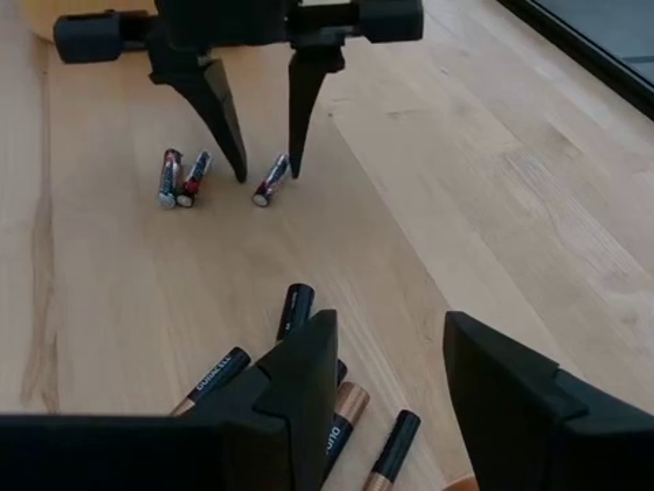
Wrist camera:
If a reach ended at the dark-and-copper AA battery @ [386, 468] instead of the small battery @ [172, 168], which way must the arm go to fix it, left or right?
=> Left
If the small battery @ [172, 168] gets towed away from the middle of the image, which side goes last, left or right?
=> Right
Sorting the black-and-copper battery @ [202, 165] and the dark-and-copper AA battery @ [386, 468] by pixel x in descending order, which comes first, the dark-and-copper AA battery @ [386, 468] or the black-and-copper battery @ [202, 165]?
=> The dark-and-copper AA battery
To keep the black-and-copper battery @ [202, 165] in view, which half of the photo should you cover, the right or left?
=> Right
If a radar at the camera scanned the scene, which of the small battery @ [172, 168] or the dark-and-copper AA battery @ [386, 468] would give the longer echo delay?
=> The small battery
